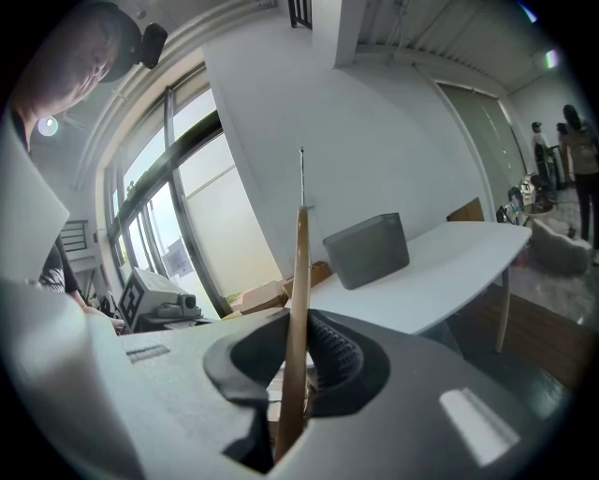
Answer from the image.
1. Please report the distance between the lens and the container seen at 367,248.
55.7 cm
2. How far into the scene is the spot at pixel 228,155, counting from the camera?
131.1 cm
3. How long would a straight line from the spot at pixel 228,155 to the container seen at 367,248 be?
161.3 cm
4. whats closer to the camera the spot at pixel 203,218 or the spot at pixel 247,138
the spot at pixel 247,138
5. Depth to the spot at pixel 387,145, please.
86.9 cm
